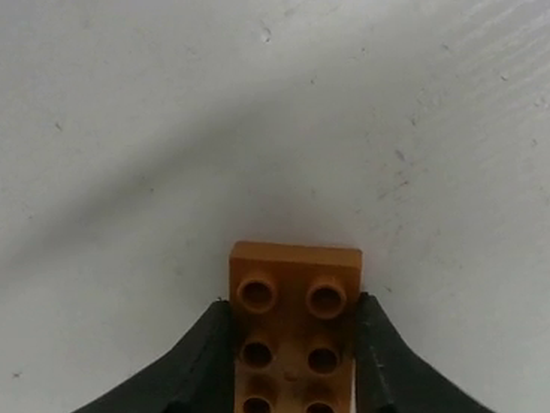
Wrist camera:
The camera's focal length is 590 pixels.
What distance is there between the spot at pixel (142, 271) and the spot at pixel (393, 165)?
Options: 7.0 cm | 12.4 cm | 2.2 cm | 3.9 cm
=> 7.0 cm
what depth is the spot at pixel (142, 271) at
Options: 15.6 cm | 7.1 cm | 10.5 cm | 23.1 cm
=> 15.6 cm
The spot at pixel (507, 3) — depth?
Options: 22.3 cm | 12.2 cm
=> 12.2 cm
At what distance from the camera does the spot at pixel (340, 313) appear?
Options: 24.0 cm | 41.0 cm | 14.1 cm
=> 14.1 cm
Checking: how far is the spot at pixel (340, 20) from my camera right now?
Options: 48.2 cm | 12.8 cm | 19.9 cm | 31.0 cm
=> 12.8 cm
